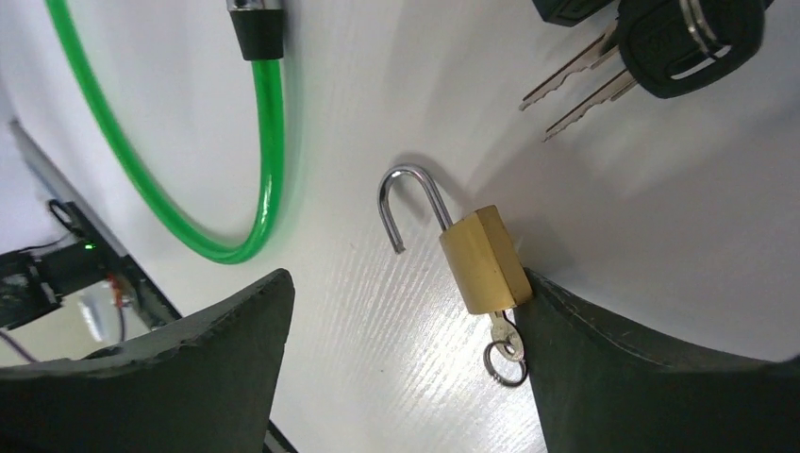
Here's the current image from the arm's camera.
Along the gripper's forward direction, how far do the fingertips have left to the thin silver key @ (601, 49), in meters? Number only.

0.017

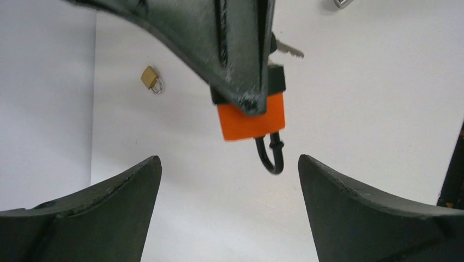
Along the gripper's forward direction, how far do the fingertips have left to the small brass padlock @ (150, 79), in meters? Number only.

0.300

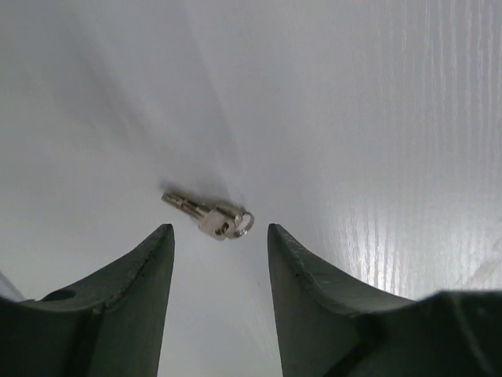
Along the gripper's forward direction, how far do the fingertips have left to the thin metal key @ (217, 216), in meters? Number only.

0.023

